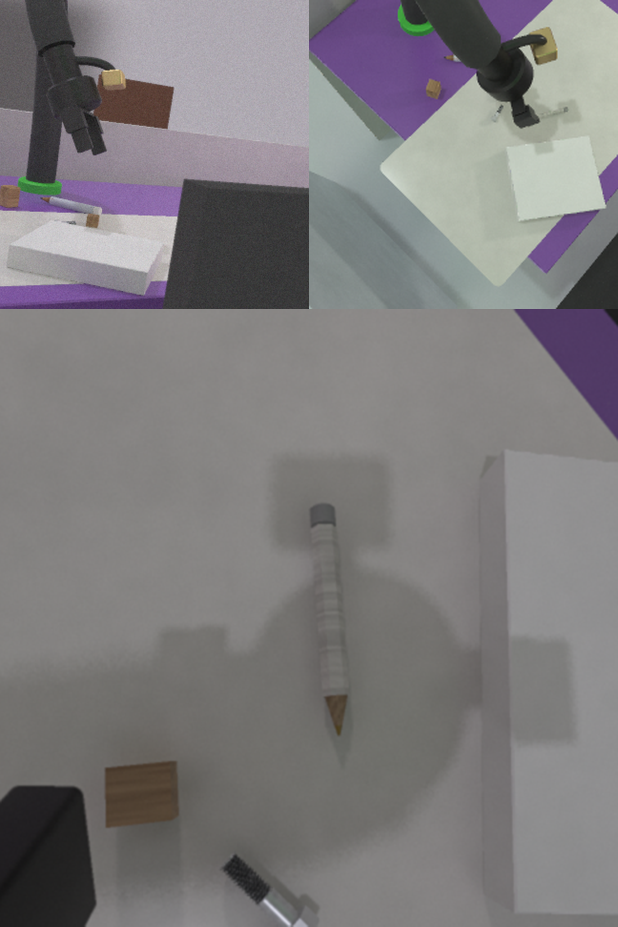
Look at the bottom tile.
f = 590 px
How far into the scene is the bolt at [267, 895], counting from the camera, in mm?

203 mm.

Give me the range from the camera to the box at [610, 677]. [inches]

8.3 in.

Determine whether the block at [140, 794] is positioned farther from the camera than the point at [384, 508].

Nope.

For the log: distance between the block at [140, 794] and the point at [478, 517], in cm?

17.2 cm.

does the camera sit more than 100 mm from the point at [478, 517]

Yep.

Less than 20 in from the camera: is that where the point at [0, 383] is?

Yep.

